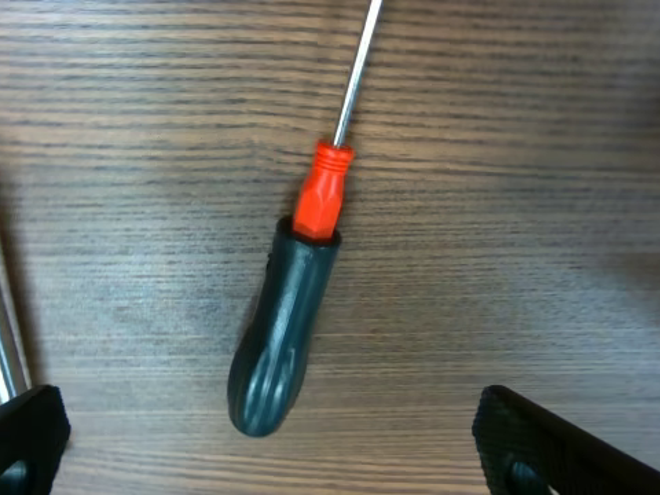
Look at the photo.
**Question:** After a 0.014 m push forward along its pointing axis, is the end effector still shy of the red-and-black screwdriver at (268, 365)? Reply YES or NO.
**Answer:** YES

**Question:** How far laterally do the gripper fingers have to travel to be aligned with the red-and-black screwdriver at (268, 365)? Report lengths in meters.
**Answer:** 0.001 to the left

